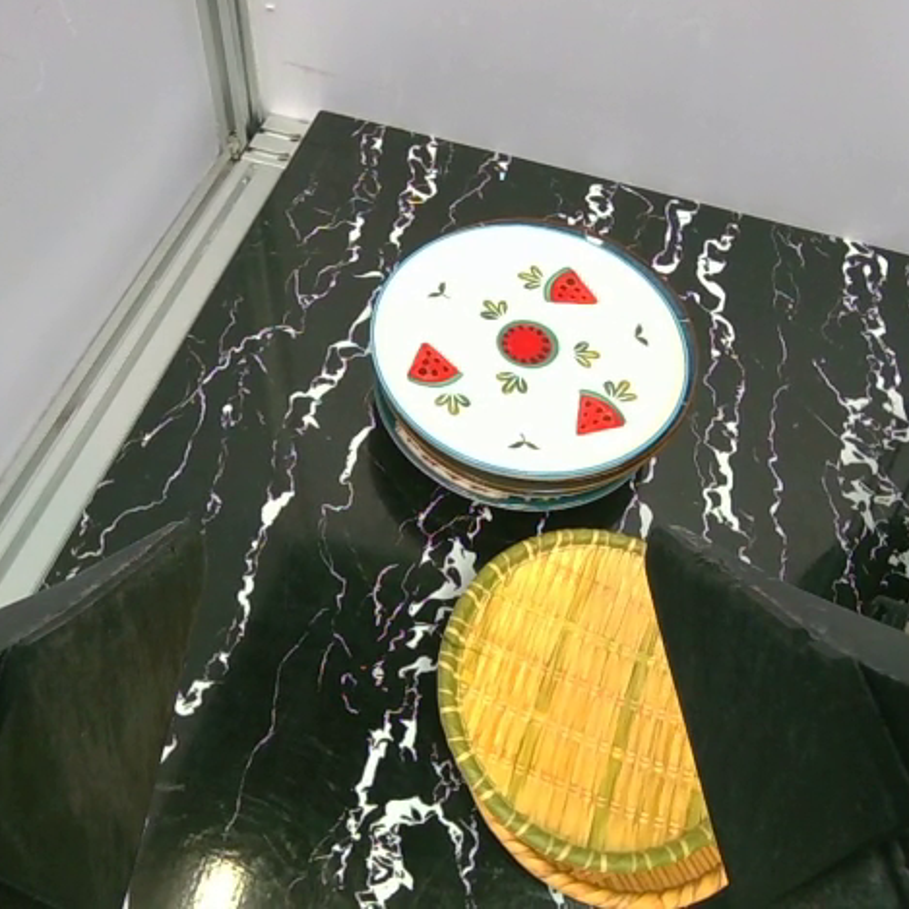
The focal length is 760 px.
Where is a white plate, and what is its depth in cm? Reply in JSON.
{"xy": [530, 347], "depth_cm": 49.8}
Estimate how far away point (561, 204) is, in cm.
66.2
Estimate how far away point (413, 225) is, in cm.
63.2
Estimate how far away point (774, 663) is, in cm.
9.7
